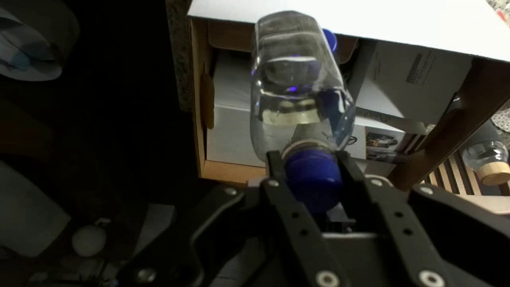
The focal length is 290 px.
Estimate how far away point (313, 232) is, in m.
0.09
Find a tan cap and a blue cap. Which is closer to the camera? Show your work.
Tan cap: pixel (493, 173), depth ≈ 52.9 cm
Blue cap: pixel (314, 179), depth ≈ 14.1 cm
Compare the depths: 14.1 < 52.9
Closer to the camera: blue cap
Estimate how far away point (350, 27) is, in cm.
30.4
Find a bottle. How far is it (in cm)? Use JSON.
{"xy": [486, 152], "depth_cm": 56.1}
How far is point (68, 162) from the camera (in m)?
1.75
